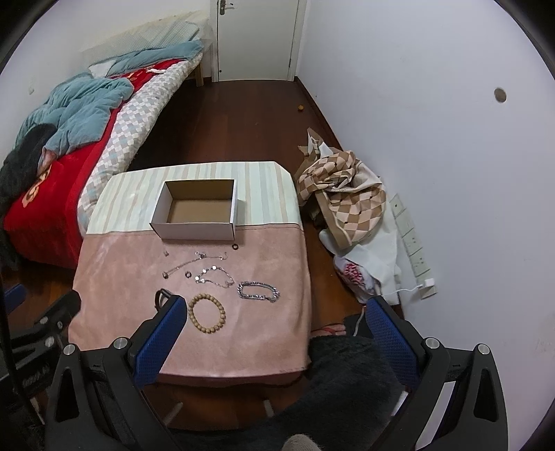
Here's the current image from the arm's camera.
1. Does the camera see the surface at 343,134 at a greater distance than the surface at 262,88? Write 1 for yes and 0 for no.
0
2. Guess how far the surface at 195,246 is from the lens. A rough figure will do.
45cm
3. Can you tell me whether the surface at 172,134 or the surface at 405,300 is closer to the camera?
The surface at 405,300
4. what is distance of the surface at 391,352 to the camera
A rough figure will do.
8cm
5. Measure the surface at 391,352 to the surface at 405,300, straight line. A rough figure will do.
87cm
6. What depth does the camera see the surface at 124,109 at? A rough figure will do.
68cm
